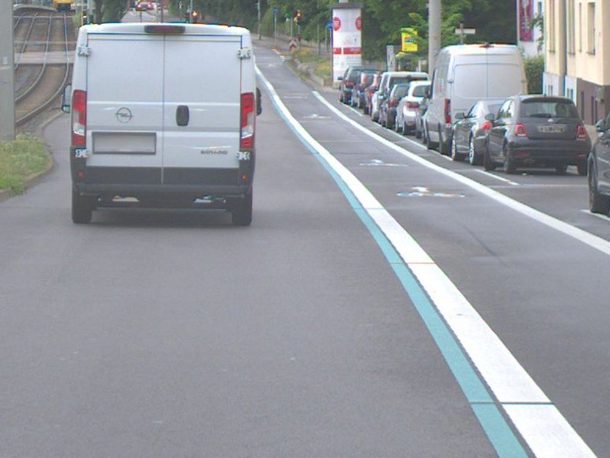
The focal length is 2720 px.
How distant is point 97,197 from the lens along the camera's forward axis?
29.4 metres

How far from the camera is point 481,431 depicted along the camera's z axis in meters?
12.3

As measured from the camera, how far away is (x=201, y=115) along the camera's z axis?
28865 mm

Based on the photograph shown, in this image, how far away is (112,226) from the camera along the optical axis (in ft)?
94.6

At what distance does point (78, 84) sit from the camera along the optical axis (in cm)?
2857

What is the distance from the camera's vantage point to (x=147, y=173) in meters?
28.9

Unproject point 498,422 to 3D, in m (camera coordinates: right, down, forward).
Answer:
(0.89, 0.89, 12.63)

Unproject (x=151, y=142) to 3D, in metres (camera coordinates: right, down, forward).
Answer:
(-1.64, -0.92, 28.84)

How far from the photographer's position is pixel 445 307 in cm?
1897

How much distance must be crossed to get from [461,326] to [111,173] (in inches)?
461

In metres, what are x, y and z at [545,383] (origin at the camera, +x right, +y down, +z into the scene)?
(1.25, 0.80, 14.24)

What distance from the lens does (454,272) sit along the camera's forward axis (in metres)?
22.6

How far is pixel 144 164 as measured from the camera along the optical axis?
2887 cm
